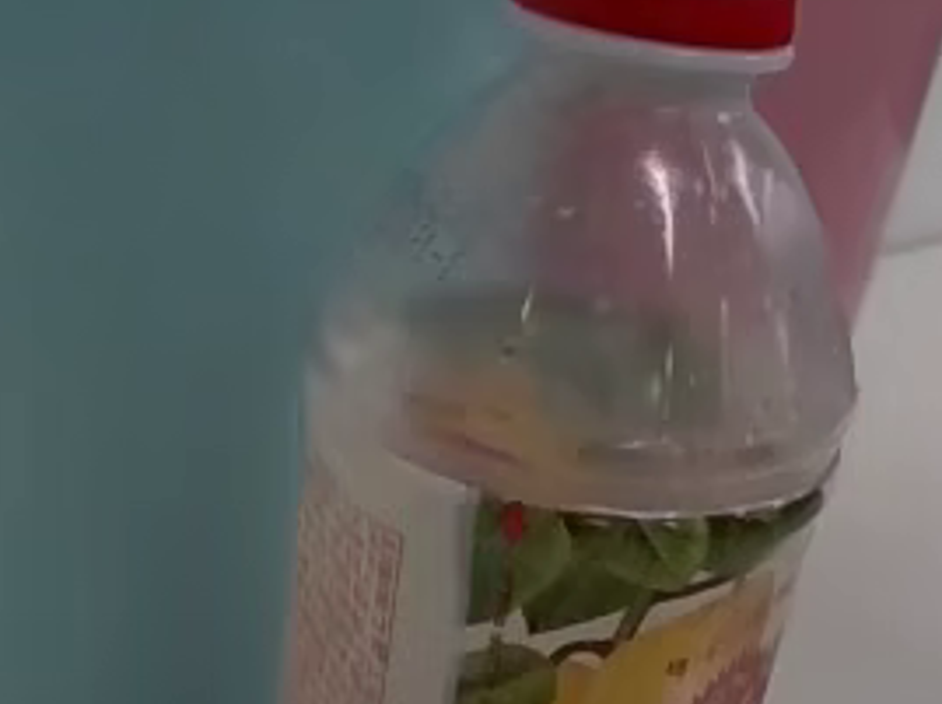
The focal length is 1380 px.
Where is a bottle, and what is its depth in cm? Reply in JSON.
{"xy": [572, 446], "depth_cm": 14.8}
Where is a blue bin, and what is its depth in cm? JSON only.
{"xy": [106, 8], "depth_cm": 22.8}
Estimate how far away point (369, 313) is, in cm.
15.9
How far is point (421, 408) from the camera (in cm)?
15.3
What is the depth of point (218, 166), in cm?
24.3
